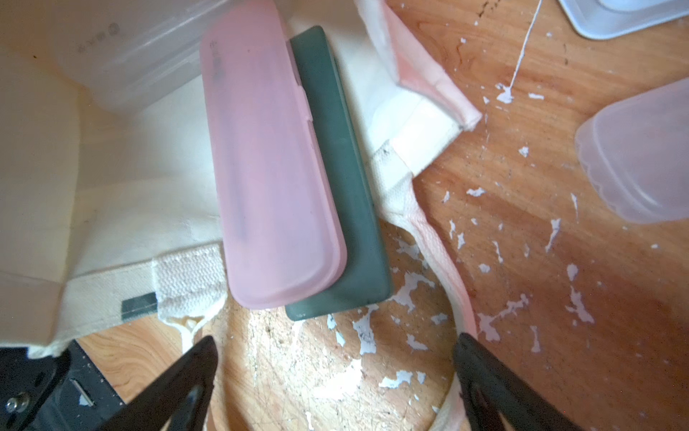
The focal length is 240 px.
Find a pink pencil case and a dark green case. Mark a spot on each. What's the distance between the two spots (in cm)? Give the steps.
Pink pencil case: pixel (285, 252), depth ≈ 13.7 cm
Dark green case: pixel (362, 286), depth ≈ 14.0 cm
Offset in the image plane ≈ 4.8 cm
Depth offset = 14.0 − 13.7 = 0.3 cm
Total distance = √(offset in the image plane² + depth offset²) = √(4.8² + 0.3²) = 4.8 cm
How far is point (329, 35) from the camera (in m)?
0.182
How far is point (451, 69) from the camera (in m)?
0.199
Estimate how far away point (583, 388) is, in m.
0.141
